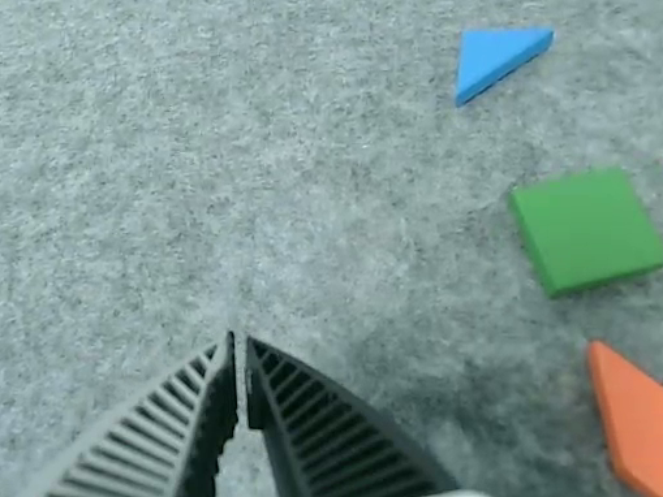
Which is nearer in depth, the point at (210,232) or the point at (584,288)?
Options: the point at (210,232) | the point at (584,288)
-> the point at (584,288)
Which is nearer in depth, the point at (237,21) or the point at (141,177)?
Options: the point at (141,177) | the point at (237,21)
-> the point at (141,177)
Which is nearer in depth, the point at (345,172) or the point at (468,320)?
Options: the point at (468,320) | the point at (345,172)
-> the point at (468,320)
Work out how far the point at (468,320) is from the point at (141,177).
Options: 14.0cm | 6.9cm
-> 14.0cm
